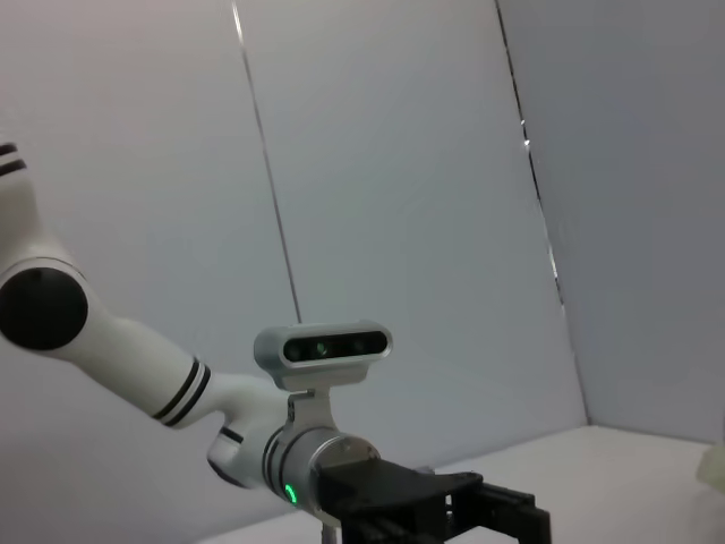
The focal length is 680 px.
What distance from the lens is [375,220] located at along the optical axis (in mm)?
964

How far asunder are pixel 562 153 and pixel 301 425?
0.687 metres

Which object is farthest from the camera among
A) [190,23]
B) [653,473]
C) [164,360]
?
[190,23]

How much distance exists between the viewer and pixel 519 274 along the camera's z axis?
3.373ft

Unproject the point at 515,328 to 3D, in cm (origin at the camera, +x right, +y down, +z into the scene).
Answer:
(21.7, 8.1, 101.9)

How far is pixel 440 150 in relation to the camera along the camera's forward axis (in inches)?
39.45

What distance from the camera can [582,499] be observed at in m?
0.727

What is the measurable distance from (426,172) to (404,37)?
0.648ft

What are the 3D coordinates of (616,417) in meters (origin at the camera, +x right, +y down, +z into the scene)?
(0.349, 0.204, 0.977)

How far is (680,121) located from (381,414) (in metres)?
0.520

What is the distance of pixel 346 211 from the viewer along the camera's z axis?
95.1 centimetres

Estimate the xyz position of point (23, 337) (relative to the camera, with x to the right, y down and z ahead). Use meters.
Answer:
(-0.218, 0.040, 0.436)

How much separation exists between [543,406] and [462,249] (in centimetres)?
26.3

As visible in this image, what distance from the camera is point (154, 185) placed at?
874 millimetres

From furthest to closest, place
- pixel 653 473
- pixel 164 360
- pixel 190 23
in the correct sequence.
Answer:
pixel 190 23 → pixel 653 473 → pixel 164 360

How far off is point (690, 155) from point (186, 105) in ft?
2.006

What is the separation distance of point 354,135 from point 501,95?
0.808ft

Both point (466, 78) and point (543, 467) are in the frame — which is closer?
point (543, 467)

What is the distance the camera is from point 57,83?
847 millimetres

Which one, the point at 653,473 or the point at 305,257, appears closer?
the point at 653,473

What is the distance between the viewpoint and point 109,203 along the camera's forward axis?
85.6 centimetres

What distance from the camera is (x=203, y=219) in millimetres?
890
